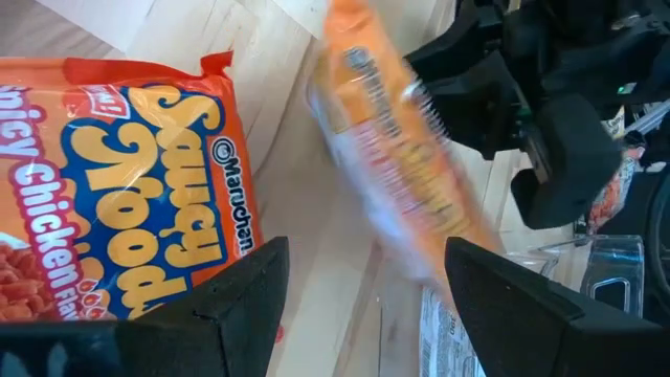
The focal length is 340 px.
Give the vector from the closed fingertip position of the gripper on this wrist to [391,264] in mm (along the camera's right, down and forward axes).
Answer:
(28, 33, 136)

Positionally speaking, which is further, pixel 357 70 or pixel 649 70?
pixel 649 70

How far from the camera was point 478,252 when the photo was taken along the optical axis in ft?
0.297

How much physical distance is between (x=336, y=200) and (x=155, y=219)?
0.113m

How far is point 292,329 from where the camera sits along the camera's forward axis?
0.633ft

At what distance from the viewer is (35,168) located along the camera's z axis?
0.095 metres

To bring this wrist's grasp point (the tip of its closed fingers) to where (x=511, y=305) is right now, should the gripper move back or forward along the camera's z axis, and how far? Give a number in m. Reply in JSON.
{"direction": "back", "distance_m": 0.037}

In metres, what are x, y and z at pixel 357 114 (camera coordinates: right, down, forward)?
(0.009, -0.034, 0.151)

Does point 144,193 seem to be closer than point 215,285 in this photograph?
No

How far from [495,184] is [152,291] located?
0.322 m

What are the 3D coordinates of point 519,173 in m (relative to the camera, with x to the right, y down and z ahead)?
(0.102, -0.010, 0.189)

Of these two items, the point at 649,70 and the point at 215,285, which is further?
the point at 649,70

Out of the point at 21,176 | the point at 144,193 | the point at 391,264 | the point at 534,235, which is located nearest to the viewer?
the point at 21,176

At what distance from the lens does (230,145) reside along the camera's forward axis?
0.134m

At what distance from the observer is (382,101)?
15.0 cm

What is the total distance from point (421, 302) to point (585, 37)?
0.203 m

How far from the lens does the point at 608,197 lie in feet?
1.515

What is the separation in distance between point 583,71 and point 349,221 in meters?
0.149

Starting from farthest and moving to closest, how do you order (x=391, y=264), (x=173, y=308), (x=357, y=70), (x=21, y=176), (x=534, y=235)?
(x=534, y=235)
(x=391, y=264)
(x=357, y=70)
(x=21, y=176)
(x=173, y=308)

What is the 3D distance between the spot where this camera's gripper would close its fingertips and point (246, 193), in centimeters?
5.9

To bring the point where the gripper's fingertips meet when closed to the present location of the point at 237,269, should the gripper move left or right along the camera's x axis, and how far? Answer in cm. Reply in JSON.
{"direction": "left", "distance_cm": 3.4}

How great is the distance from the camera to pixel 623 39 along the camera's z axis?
0.519 feet

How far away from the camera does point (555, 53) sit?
164mm

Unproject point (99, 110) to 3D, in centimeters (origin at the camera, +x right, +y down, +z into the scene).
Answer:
(-7.5, -2.6, 10.6)

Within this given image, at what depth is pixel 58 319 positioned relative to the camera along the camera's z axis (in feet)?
0.321

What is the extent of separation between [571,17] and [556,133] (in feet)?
0.208
